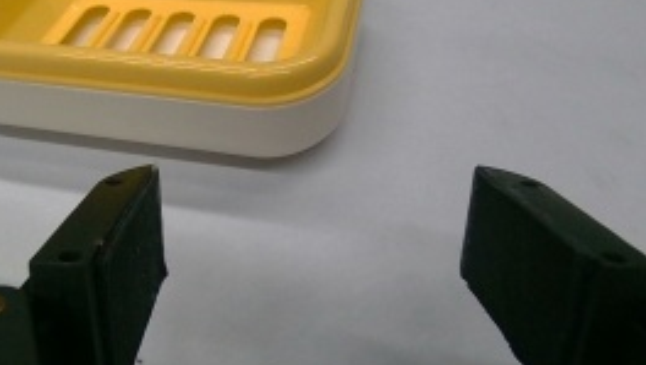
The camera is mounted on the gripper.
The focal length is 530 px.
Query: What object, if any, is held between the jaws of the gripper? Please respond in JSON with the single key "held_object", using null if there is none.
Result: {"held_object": null}
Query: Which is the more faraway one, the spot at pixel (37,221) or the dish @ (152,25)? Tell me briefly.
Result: The dish @ (152,25) is more distant.
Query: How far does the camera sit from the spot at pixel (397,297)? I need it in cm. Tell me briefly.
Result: Maybe 13.3 centimeters.
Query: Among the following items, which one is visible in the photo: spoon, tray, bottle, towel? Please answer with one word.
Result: Tray
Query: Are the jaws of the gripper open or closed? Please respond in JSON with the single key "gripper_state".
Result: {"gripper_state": "open"}
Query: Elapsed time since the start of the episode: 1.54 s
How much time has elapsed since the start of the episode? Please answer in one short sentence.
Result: The elapsed time is 1.54 seconds.
